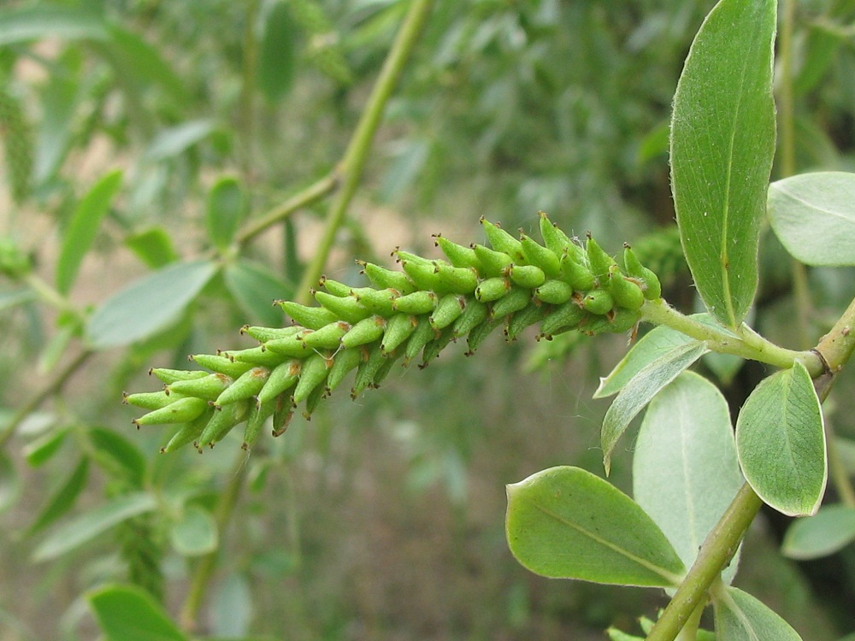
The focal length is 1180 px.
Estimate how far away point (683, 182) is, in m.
0.072
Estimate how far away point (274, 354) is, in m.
0.070
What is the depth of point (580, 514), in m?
0.074
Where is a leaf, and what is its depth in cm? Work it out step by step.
Pixel: (686, 464)
Edge pixels: (686, 372), (687, 567)
Apparent size = √((687 - 686)² + (567 - 372)²) = 195 px
Real size ≈ 1.4 cm
Depth = focal length × real size / apparent size = 1180 × 1.4 / 195 = 8.5 cm
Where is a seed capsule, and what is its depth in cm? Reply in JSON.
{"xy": [174, 412], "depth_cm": 6.8}
